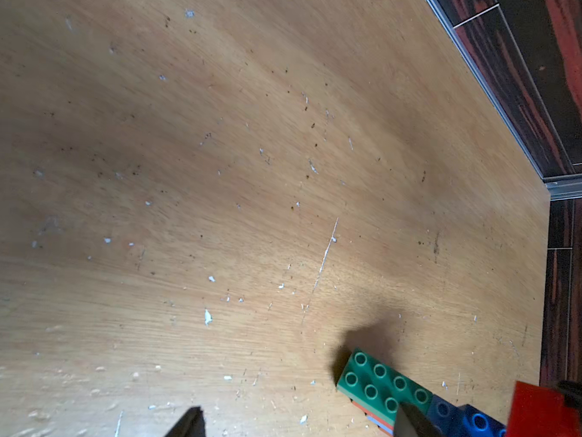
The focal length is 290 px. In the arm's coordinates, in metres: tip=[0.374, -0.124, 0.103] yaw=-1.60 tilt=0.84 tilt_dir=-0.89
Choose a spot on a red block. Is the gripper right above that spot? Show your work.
Red block: pixel (542, 425)
Going straight down, the gripper lands at: (190, 354)
Offset right in the image ≈ 0.129 m
Offset up in the image ≈ -0.029 m
Image right, in the arm's axes = (cos(yaw), sin(yaw)) = (cos(-1.60), sin(-1.60)) = (-0.029, -1.000)
Image up, in the arm's axes = (-sin(yaw), cos(yaw)) = (1.000, -0.029)
Move = offset right × image right + offset up × image up = 0.129 × (-0.029, -1.000) + (-0.029) × (1.000, -0.029) = (-0.033, -0.128) m
Goal = tip + move = (0.374, -0.124) + (-0.033, -0.128) = (0.341, -0.252) m
Distance to move = √((-0.033)² + (-0.128)²) = 0.132 m
Lined up (within 0.02 m)? 0.132 ≥ 0.02, so no
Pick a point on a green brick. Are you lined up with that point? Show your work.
Green brick: pixel (379, 393)
Going straight down, the gripper lands at: (190, 354)
Offset right in the image ≈ 0.126 m
Offset up in the image ≈ -0.042 m
Image right, in the arm's axes = (cos(yaw), sin(yaw)) = (cos(-1.60), sin(-1.60)) = (-0.029, -1.000)
Image up, in the arm's axes = (-sin(yaw), cos(yaw)) = (1.000, -0.029)
Move = offset right × image right + offset up × image up = 0.126 × (-0.029, -1.000) + (-0.042) × (1.000, -0.029) = (-0.046, -0.125) m
Goal = tip + move = (0.374, -0.124) + (-0.046, -0.125) = (0.328, -0.249) m
Distance to move = √((-0.046)² + (-0.125)²) = 0.133 m
Lined up (within 0.02 m)? 0.133 ≥ 0.02, so no
